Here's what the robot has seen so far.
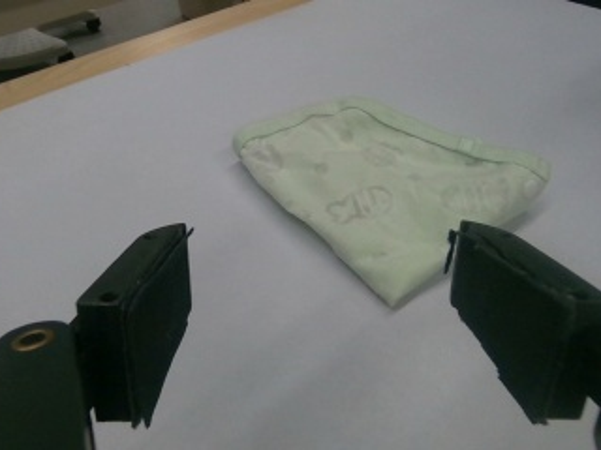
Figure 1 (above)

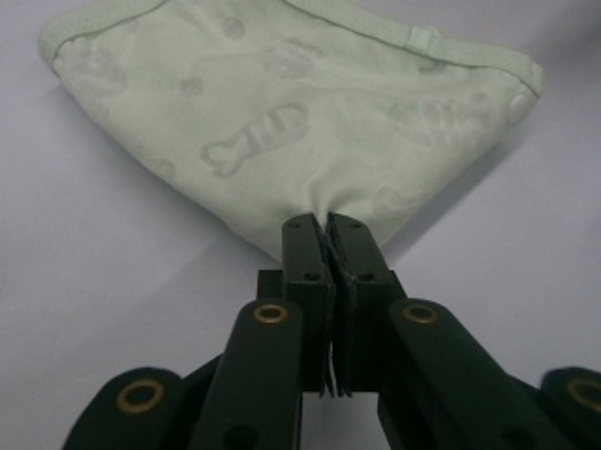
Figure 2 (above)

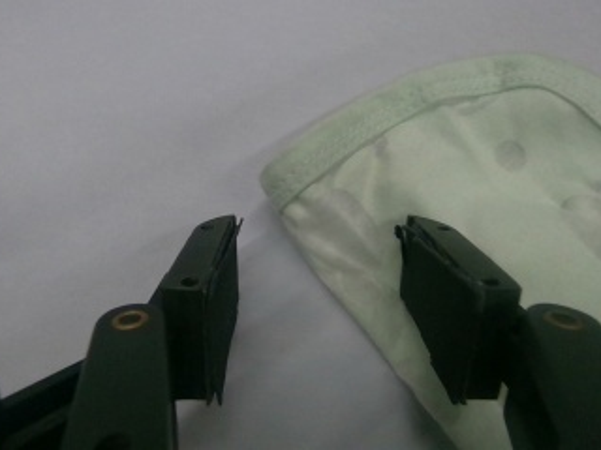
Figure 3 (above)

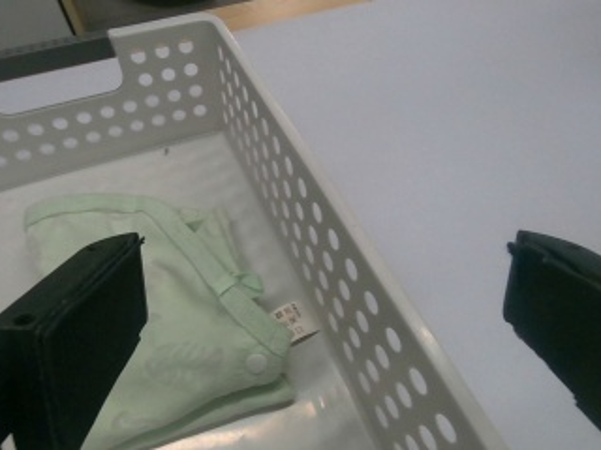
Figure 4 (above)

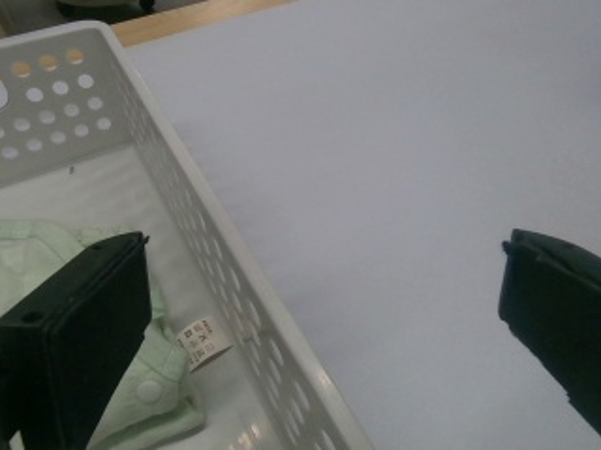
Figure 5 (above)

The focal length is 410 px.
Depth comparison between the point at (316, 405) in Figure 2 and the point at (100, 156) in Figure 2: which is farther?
My answer is the point at (100, 156) in Figure 2.
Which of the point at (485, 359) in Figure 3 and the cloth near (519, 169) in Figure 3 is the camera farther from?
My answer is the cloth near (519, 169) in Figure 3.
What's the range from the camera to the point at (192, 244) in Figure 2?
Roughly 12.6 cm from the viewpoint.
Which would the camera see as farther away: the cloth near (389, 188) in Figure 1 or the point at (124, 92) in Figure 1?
Farther: the point at (124, 92) in Figure 1
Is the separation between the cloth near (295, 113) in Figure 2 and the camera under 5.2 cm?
No
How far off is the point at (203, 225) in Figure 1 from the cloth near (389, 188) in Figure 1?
The distance is about 10.1 cm.
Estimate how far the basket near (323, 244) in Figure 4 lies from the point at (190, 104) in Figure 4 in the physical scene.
That's roughly 16.0 cm.
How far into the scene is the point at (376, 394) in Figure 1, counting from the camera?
Approximately 16.2 cm.
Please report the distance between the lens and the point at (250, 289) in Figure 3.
It's about 10.7 cm away.
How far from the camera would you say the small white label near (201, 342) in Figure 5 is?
Looks like 19.4 cm.
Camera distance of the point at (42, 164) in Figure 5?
Somewhere near 25.7 cm.
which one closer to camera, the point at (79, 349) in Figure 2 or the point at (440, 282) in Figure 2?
The point at (79, 349) in Figure 2 is the nearer one.
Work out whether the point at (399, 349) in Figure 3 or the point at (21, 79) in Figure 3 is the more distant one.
The point at (21, 79) in Figure 3 is more distant.
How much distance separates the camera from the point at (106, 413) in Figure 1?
6.9 cm from the camera.
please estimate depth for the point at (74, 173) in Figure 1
The point at (74, 173) in Figure 1 sits about 25.2 cm away.
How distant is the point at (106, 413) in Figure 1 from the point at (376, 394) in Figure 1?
Roughly 11.8 cm in a straight line.
